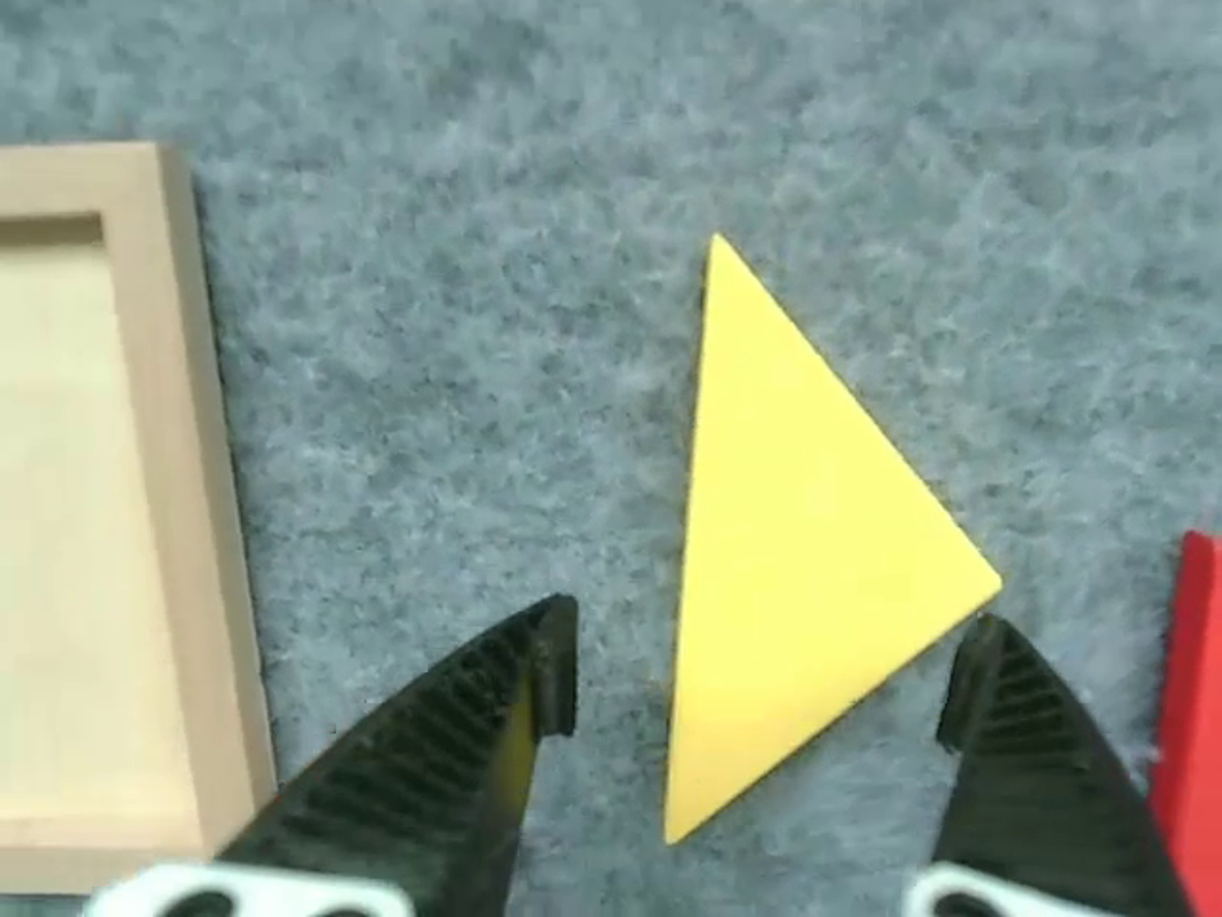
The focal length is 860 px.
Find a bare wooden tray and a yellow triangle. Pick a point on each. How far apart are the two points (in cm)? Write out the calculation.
Bare wooden tray: at (134, 717), depth ≈ 14.7 cm
Yellow triangle: at (829, 568), depth ≈ 12.9 cm
Difference across the image ≈ 11.8 cm
Depth difference = 14.7 - 12.9 = 1.8 cm
Total distance = √(difference across the image² + depth difference²) = √(11.8² + 1.8²) = 11.9 cm
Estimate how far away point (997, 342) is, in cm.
13.1
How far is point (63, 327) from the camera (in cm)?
13.4
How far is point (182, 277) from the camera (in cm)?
12.7
